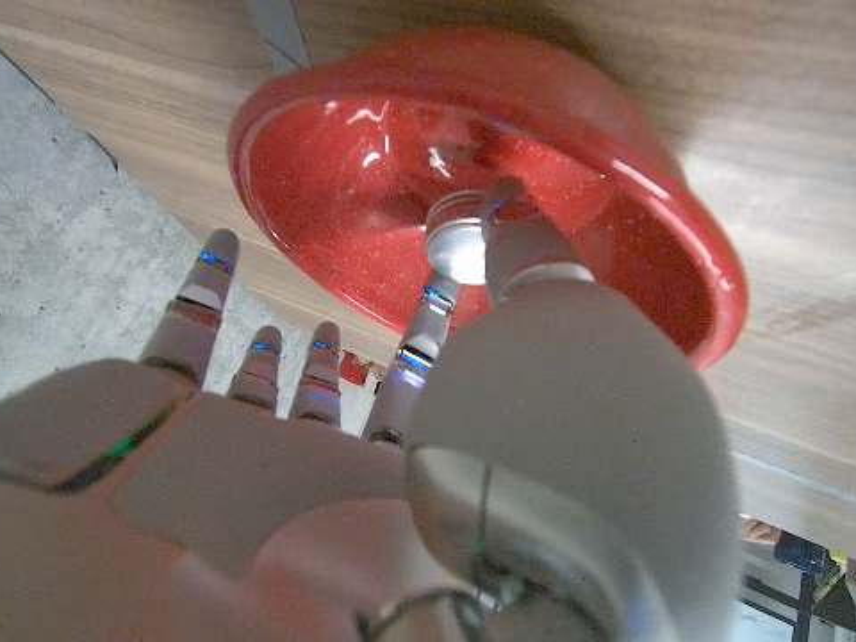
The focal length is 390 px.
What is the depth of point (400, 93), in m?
0.071
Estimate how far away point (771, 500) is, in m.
0.425
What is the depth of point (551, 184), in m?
0.150
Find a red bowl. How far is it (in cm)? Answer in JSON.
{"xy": [460, 106], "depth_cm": 6.9}
